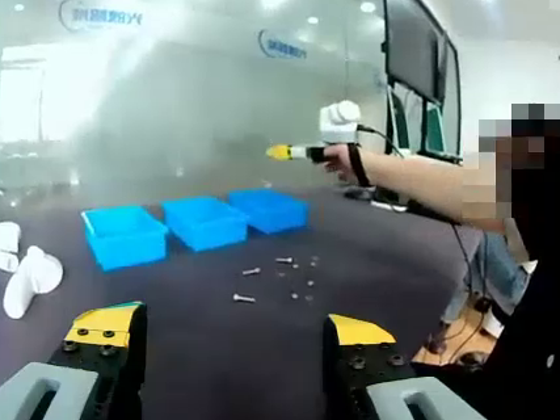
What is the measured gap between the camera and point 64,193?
54.3 centimetres

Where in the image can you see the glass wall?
(177, 85)

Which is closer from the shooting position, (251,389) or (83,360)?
(83,360)

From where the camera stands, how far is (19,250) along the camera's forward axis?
0.322m

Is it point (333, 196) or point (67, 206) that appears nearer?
point (67, 206)

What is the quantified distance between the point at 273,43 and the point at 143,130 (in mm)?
554

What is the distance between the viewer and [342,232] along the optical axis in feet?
1.959

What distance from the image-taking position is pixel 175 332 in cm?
25.2

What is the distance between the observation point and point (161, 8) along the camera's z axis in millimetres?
571

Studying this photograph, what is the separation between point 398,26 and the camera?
734 millimetres

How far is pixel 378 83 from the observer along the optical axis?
4.549 feet

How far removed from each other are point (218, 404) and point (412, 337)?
0.217 m

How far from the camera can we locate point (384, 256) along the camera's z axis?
1.576ft

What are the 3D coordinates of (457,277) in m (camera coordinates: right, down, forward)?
(0.310, 0.118, 0.400)

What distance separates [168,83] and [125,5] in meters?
0.266

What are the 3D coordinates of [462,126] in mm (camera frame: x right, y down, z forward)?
(2561, -1064, 3108)

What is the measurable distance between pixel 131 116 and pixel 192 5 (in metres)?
0.385

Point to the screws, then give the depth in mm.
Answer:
(285, 260), 450 mm

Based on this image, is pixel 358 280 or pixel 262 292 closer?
pixel 262 292
